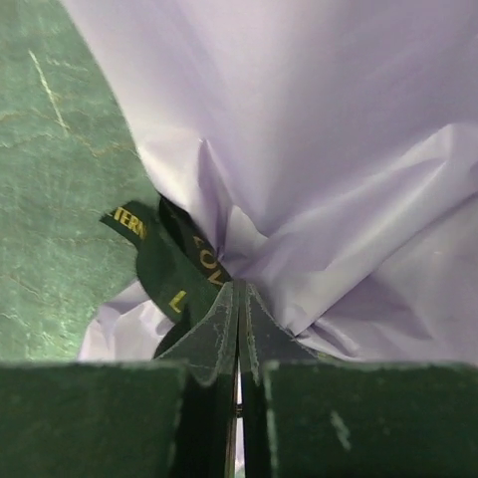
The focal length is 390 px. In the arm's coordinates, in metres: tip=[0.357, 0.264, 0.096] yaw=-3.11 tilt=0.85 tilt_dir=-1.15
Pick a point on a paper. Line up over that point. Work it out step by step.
Paper: pixel (362, 151)
Going straight down, the gripper lands at: (268, 279)
Gap right in the picture ≈ 0.043 m
Gap up in the picture ≈ 0.054 m
Picture right, in the arm's axes = (cos(yaw), sin(yaw)) = (cos(-3.11), sin(-3.11)) = (-1.000, -0.032)
Picture up, in the arm's axes = (-sin(yaw), cos(yaw)) = (0.032, -1.000)
Move = gap right * picture right + gap up * picture up = 0.043 * (-1.000, -0.032) + 0.054 * (0.032, -1.000) = (-0.041, -0.055) m
Target = tip + move = (0.357, 0.264) + (-0.041, -0.055) = (0.316, 0.209) m
Distance to move = sqrt((-0.041)^2 + (-0.055)^2) = 0.069 m
Already lined up (within 0.02 m)? 0.069 >= 0.02, so no
